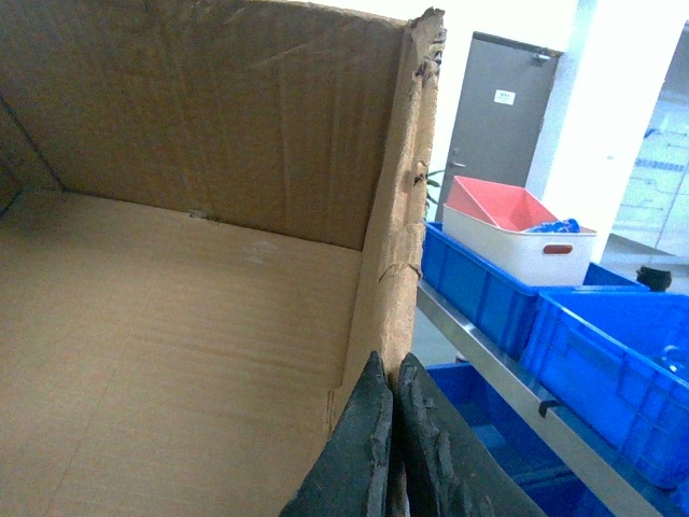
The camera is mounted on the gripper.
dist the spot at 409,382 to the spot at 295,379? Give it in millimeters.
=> I'd say 206 mm.
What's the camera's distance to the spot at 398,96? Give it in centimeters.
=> It's roughly 20.9 cm from the lens.
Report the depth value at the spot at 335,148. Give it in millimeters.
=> It's 264 mm away.
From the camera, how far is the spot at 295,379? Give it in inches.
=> Roughly 10.9 in from the viewpoint.
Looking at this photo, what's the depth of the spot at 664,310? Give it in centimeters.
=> Estimated at 93.2 cm.
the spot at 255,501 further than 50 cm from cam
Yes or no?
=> No
